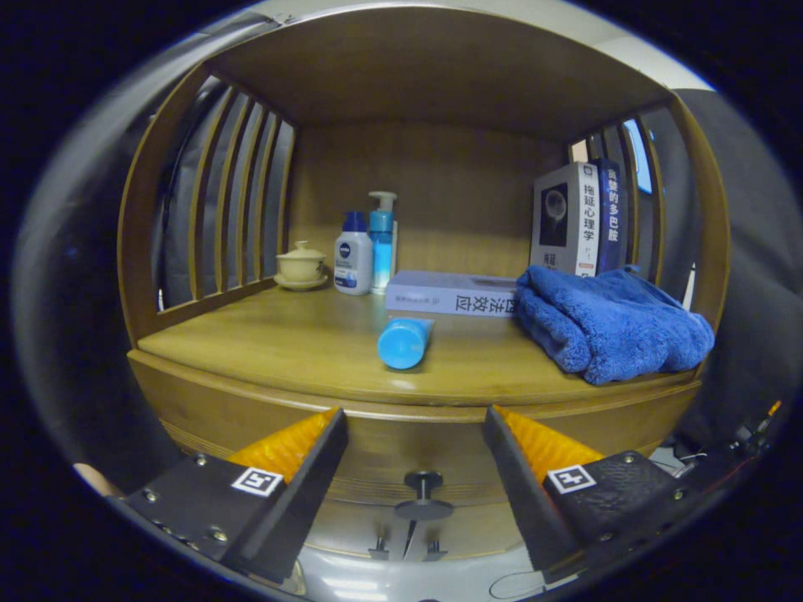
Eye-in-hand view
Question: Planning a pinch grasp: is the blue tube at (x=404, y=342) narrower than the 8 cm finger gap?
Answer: yes

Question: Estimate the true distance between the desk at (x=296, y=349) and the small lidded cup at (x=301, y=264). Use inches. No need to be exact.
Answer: 9 in

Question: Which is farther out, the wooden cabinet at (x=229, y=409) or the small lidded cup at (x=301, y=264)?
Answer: the small lidded cup

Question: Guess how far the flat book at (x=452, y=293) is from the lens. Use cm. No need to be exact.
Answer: 33 cm

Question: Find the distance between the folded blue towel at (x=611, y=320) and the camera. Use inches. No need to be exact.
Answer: 6 in

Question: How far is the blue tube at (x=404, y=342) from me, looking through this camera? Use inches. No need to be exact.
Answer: 7 in

